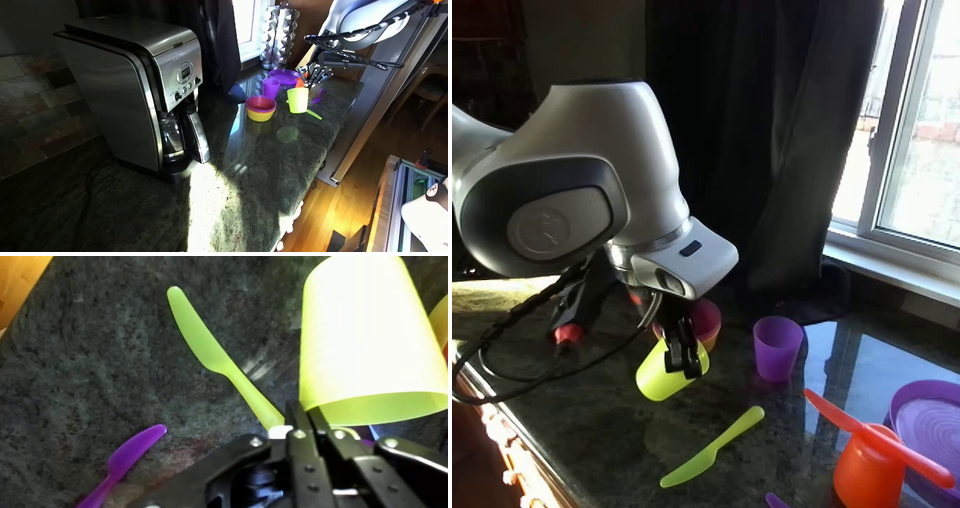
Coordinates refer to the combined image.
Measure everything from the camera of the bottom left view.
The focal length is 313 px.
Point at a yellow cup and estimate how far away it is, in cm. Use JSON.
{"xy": [364, 333], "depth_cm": 13.9}
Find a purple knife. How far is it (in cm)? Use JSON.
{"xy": [116, 474], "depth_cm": 32.2}
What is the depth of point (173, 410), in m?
0.288
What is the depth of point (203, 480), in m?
0.097
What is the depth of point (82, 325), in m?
0.242
